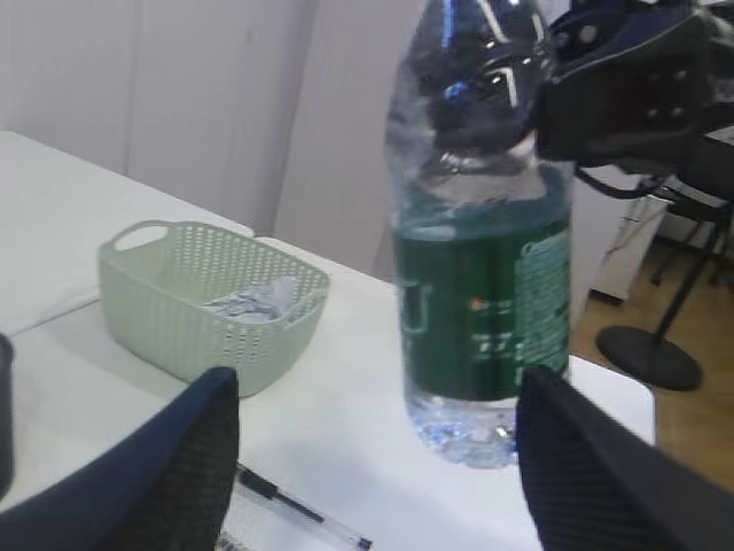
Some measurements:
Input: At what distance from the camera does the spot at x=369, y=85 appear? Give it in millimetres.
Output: Looks like 1805 mm.
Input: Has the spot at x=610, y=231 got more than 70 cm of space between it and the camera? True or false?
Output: True.
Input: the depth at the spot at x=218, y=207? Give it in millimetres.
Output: 1800 mm or so.
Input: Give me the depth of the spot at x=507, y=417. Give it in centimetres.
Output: Around 22.0 cm.
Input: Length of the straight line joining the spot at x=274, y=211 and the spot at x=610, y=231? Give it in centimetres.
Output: 116.0 cm
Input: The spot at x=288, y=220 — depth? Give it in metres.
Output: Roughly 2.080 m from the viewpoint.
